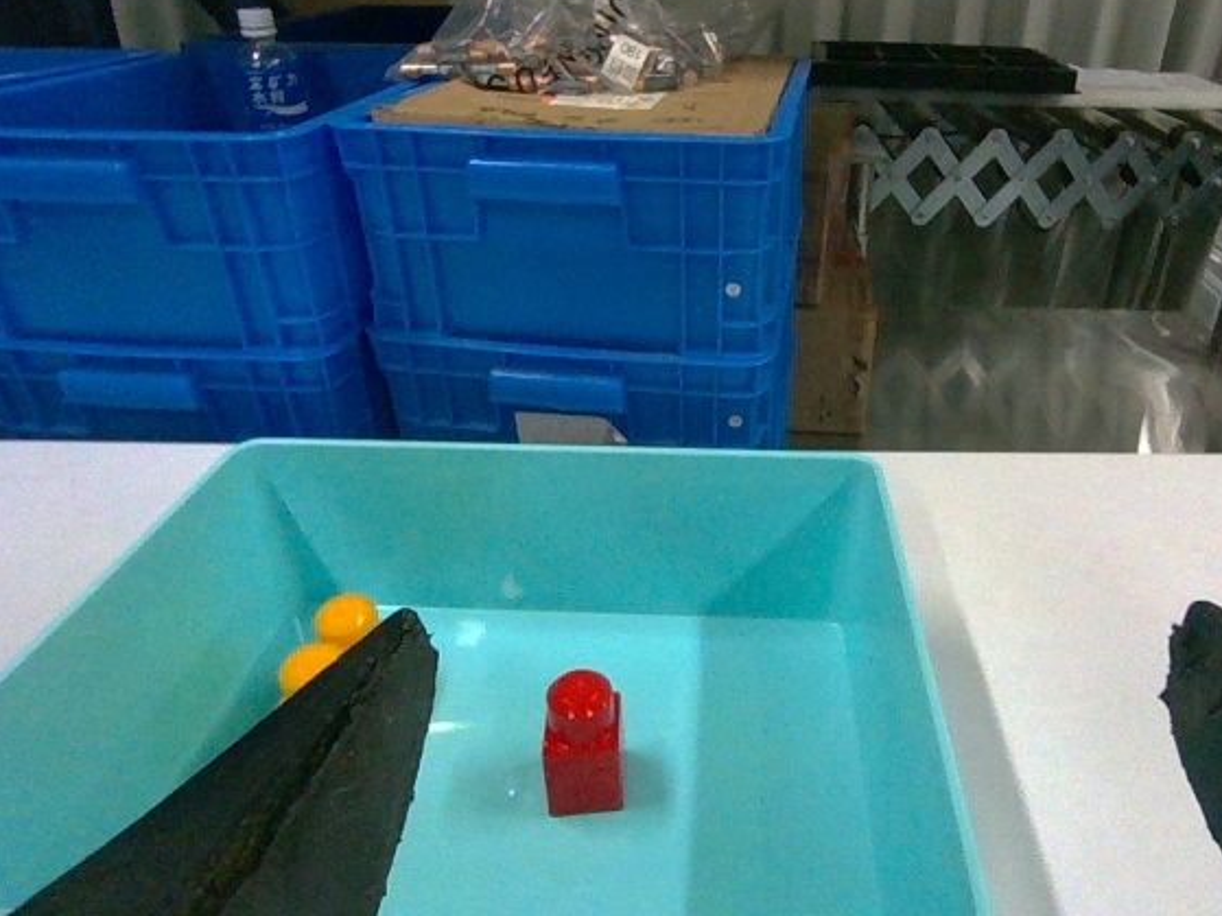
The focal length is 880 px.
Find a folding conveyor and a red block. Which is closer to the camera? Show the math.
Folding conveyor: at (1026, 173), depth ≈ 147.3 cm
Red block: at (582, 748), depth ≈ 34.6 cm
Compare the depths: 34.6 < 147.3
Closer to the camera: red block
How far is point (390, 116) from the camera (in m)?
0.623
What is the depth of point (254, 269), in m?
0.618
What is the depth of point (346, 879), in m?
0.081
